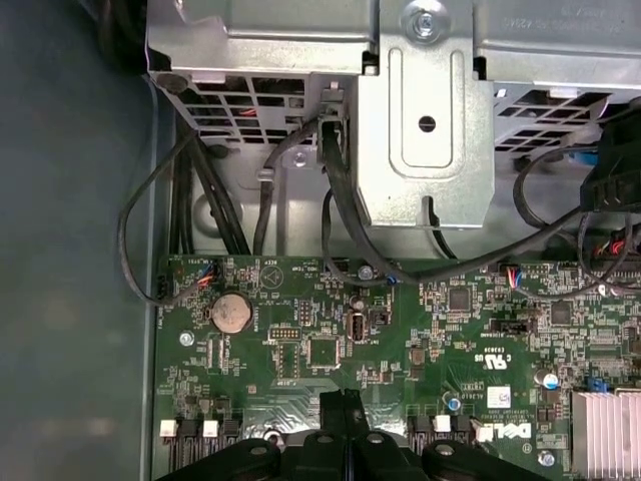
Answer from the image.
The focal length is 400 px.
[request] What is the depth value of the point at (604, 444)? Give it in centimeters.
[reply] 20.8 centimeters
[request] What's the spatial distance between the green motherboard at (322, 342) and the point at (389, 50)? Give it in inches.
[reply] 5.6 inches
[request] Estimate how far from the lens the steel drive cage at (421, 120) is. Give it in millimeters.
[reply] 138 millimeters
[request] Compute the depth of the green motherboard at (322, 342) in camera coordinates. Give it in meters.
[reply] 0.212 meters
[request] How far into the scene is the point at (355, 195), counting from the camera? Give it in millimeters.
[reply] 141 millimeters
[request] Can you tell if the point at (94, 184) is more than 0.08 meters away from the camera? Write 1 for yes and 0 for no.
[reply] 1
